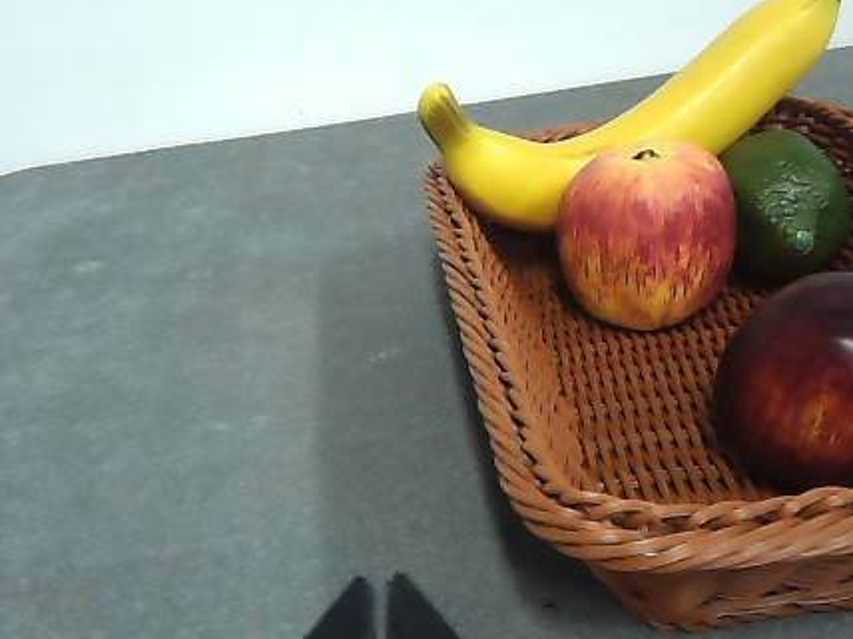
Find the true width of the red-and-yellow fruit seen at [646, 233].
A. 10.6cm
B. 6.7cm
C. 16.6cm
B. 6.7cm

I'm trying to tell which is farther from the camera, the plum seen at [830, 379] or the banana seen at [666, 98].
A. the banana
B. the plum
A. the banana

